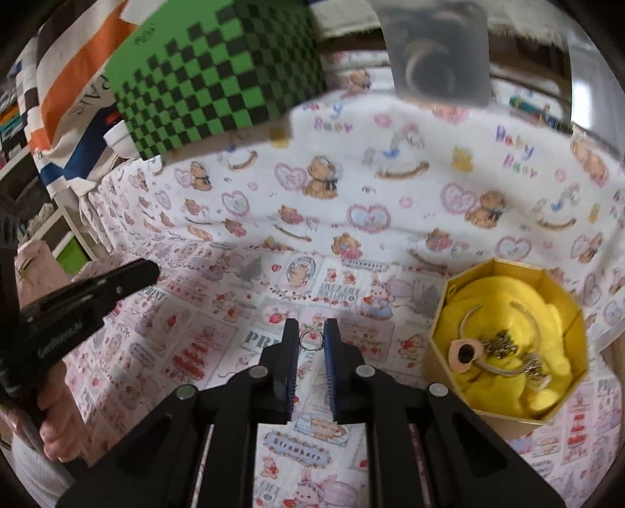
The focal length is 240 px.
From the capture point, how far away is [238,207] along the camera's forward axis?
0.230 meters

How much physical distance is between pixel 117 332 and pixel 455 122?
1.216 feet

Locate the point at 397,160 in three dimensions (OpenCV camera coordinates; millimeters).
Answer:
(59, -69, 144)

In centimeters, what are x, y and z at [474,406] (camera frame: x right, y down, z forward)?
(8.7, 7.6, 8.7)

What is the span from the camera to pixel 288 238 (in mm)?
241

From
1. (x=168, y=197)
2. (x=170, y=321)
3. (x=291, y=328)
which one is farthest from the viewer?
(x=168, y=197)

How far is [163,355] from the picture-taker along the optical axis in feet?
0.592

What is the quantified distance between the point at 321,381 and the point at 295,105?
200 mm

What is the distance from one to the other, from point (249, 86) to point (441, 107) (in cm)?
11.9

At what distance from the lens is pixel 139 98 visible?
0.133 m

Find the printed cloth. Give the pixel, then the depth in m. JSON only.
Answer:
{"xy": [219, 313], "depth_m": 0.208}

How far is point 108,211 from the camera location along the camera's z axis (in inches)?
15.07

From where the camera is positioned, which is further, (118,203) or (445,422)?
(118,203)

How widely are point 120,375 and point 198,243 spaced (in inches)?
7.86

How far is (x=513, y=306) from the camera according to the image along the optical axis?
0.126 m

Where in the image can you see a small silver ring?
[311, 339]

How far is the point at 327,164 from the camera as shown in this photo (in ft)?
0.542

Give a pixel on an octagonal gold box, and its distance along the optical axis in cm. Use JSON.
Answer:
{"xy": [504, 344], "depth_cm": 11.0}

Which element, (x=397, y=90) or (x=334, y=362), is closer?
(x=334, y=362)

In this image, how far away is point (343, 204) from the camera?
0.610 ft
